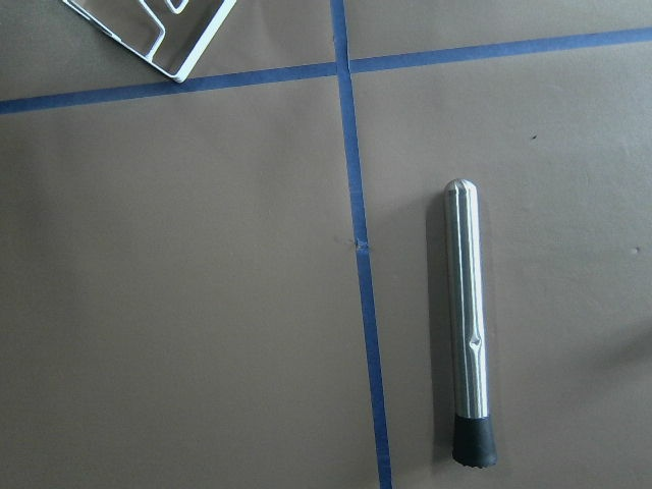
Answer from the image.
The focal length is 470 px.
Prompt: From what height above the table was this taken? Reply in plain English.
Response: It's 36.1 cm up.

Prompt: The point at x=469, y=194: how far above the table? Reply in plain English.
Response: Its height is 1.6 cm.

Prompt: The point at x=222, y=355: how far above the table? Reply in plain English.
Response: It's 0.0 cm up.

